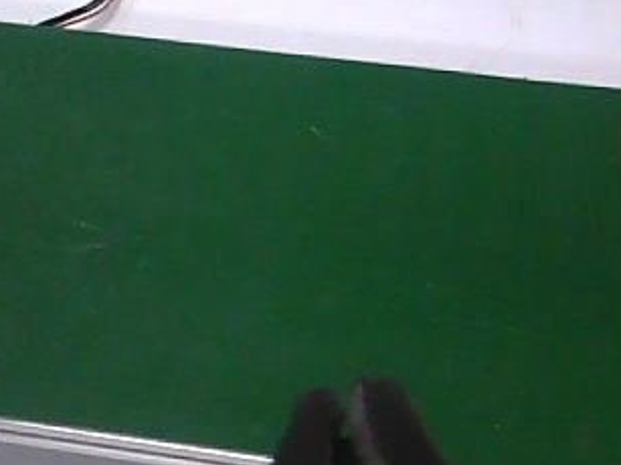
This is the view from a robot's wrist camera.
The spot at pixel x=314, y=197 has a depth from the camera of 12.9 inches.
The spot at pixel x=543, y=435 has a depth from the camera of 11.2 inches.
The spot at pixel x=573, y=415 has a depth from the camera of 11.2 inches.
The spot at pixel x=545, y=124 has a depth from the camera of 13.2 inches.
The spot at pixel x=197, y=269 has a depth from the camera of 12.5 inches.
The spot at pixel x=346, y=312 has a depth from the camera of 12.1 inches.
